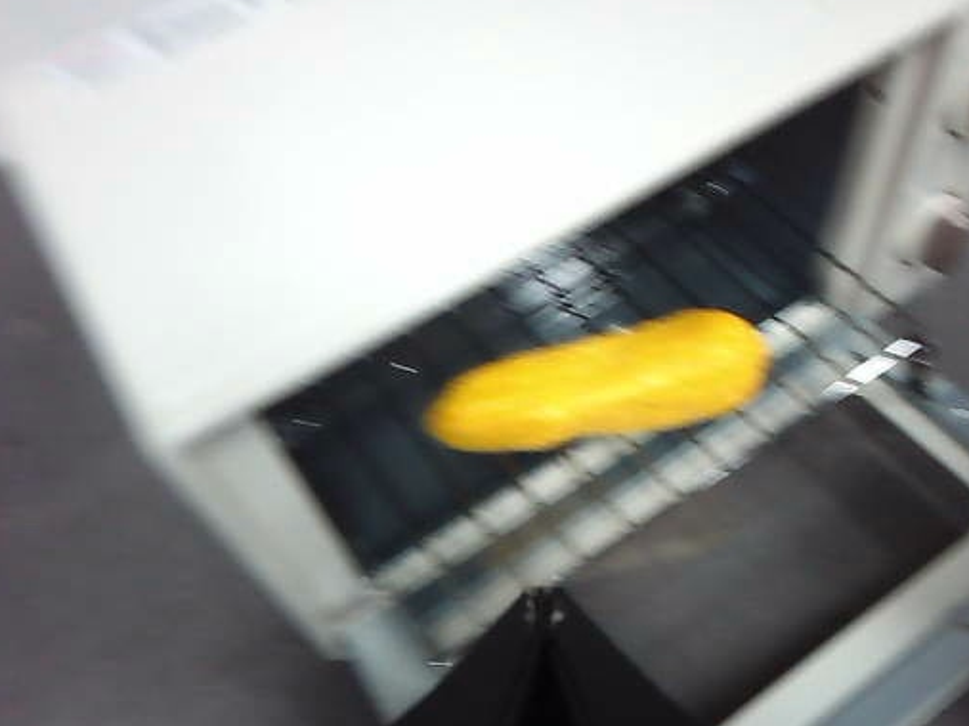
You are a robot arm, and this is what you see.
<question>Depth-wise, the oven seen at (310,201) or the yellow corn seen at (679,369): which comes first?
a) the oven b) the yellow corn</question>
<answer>a</answer>
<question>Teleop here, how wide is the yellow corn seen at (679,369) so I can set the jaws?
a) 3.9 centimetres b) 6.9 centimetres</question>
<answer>a</answer>
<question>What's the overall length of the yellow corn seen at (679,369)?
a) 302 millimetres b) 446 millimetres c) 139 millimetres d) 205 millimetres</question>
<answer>c</answer>
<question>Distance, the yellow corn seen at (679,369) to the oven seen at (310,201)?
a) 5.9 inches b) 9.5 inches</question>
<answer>a</answer>
